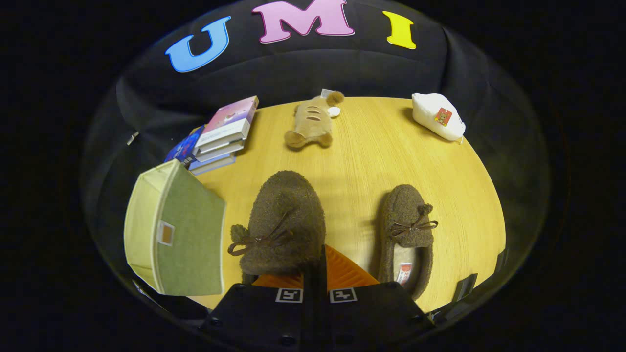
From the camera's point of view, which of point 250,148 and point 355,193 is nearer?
point 355,193

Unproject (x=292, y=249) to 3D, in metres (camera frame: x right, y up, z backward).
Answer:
(-0.020, -0.058, -0.110)

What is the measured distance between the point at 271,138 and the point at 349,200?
314mm

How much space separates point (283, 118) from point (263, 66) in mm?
271

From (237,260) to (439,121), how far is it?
0.590 metres

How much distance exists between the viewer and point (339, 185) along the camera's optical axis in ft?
1.068

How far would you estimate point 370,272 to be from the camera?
0.717 feet

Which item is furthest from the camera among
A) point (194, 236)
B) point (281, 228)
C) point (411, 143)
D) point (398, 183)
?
point (411, 143)

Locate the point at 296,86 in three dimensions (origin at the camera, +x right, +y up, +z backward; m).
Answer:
(-0.090, 0.433, -0.521)

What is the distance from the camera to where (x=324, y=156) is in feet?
1.228

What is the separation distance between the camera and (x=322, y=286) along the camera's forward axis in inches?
2.98

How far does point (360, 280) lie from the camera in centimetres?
7.9

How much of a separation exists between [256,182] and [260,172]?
0.105ft

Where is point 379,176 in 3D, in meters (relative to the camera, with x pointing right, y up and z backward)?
(0.128, 0.015, -0.323)

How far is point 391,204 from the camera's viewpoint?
0.228 meters

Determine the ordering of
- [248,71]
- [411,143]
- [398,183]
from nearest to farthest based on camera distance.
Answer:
[398,183] < [411,143] < [248,71]

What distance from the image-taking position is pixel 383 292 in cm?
5.9

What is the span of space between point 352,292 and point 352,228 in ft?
0.702

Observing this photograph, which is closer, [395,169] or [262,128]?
[395,169]

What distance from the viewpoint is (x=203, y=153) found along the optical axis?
14.04 inches

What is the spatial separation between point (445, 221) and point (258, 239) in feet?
1.080

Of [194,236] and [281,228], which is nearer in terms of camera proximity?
[281,228]

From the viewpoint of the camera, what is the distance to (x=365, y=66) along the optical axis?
0.441 metres
